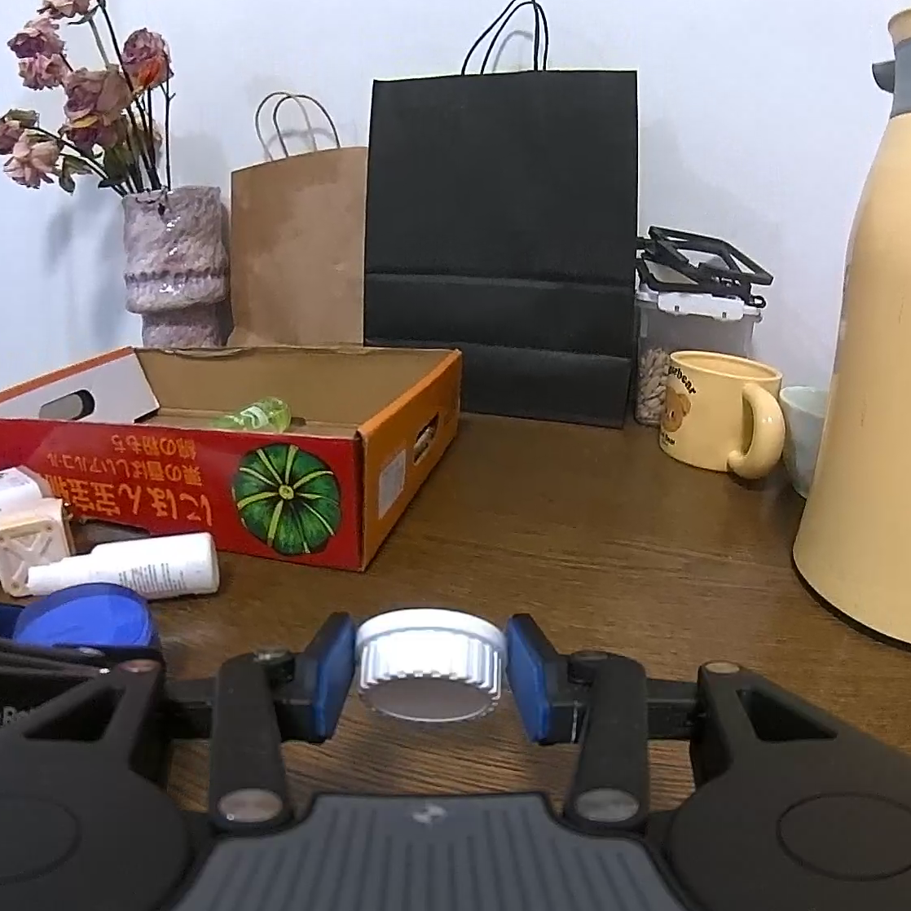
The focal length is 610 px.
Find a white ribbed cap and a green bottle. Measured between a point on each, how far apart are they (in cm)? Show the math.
White ribbed cap: pixel (431, 666), depth ≈ 12.5 cm
Green bottle: pixel (268, 413), depth ≈ 46.6 cm
Offset across the image ≈ 16.1 cm
Depth offset = 46.6 - 12.5 = 34.1 cm
Total distance = √(offset across the image² + depth offset²) = √(16.1² + 34.1²) = 37.7 cm
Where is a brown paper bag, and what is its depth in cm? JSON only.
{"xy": [296, 207], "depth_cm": 61.4}
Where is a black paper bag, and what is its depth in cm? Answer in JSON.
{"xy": [499, 181], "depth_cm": 49.2}
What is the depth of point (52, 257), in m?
0.83
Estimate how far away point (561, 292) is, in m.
0.51
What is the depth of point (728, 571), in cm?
29.8
